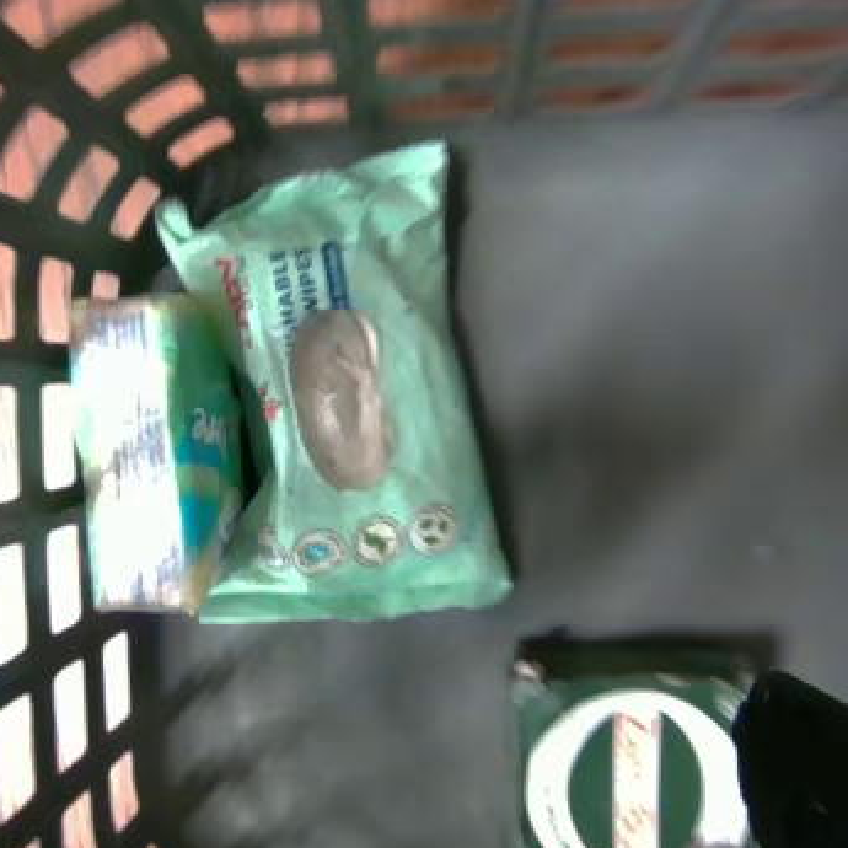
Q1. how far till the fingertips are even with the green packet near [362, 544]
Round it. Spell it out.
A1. Four inches.

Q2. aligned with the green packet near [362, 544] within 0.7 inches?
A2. No.

